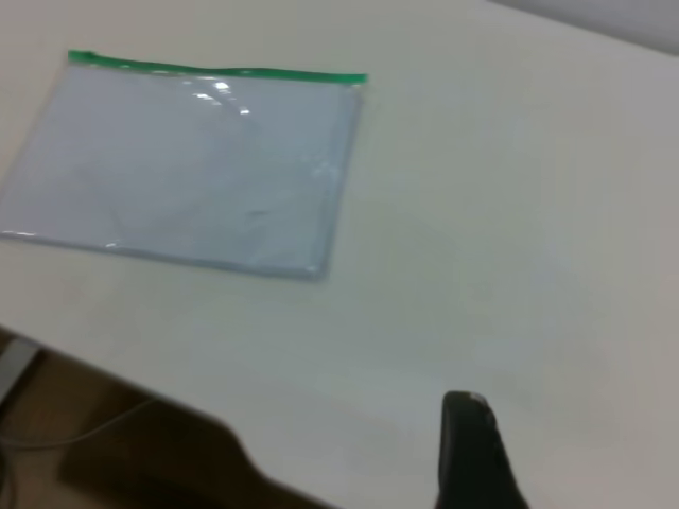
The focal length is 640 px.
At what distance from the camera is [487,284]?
56.7 cm

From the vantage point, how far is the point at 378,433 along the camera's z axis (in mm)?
504

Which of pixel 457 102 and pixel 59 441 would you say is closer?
pixel 457 102

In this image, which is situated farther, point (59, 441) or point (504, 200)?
point (59, 441)

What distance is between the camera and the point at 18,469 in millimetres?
1260

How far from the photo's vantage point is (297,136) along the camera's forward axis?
638mm

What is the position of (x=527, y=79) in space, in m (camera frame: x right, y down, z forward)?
(0.203, -0.189, 0.679)

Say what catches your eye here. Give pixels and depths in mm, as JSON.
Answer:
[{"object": "bag", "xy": [192, 159], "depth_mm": 622}]

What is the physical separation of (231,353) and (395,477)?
162mm

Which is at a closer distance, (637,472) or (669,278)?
(637,472)

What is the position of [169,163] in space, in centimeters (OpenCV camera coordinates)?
(-15.7, -9.2, 61.9)

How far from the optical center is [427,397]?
0.52 metres

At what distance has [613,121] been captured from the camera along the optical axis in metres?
0.66

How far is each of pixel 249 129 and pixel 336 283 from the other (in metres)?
0.19

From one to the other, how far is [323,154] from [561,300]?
25.8 centimetres

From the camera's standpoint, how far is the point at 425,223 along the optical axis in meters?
0.59

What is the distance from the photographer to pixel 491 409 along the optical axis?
51.6cm

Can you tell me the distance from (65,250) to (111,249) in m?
0.04
